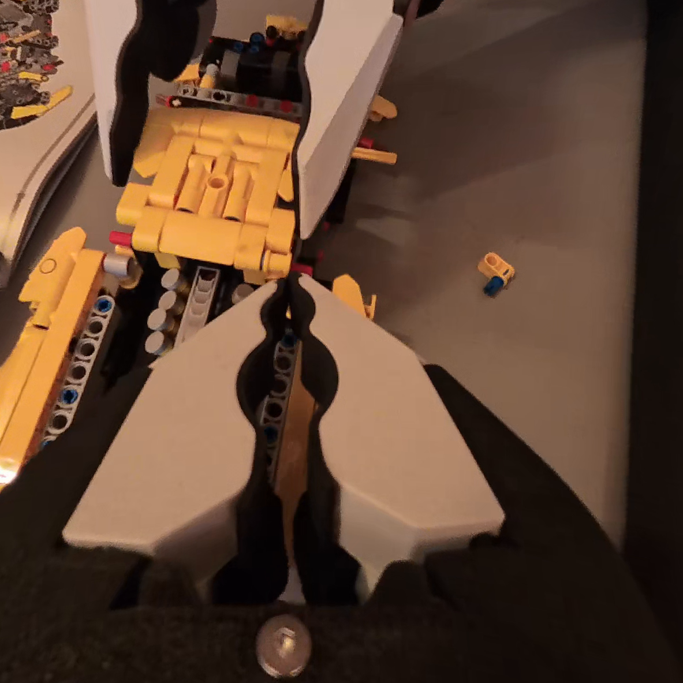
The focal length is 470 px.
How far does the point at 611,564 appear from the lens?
6.7 cm

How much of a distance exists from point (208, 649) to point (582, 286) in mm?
228

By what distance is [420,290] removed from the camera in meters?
0.218

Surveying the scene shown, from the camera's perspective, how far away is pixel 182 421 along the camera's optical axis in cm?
8.0

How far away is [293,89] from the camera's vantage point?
0.748 ft

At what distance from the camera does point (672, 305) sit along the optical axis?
21.4 centimetres

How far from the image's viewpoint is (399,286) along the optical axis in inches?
8.56

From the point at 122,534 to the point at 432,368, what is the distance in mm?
64

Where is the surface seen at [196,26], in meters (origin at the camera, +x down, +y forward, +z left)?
(-0.115, 0.158, 0.053)

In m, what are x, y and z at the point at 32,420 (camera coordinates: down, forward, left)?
(0.023, 0.131, 0.093)

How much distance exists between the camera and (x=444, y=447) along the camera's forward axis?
81 millimetres

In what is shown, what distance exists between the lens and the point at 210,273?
16.0 cm

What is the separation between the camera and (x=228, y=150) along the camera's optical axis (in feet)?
0.494

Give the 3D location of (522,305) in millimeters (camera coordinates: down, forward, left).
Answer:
(-18, 223, -81)

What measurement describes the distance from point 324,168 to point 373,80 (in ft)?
0.086
